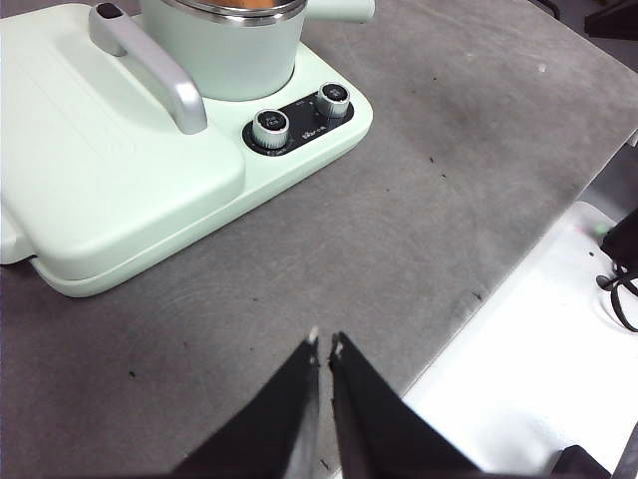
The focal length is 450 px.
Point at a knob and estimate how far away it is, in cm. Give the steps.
Location: (271, 125)
Opposite edges: (271, 110), (271, 149)
Span in the image = 149 - 110 = 39 px
Actual span ~ 3.8 cm
Depth = focal length * actual span / span in the image = 450 * 3.8 / 39 = 43.8 cm
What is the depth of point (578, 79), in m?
0.735
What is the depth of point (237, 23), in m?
0.377
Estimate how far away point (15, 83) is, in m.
0.354
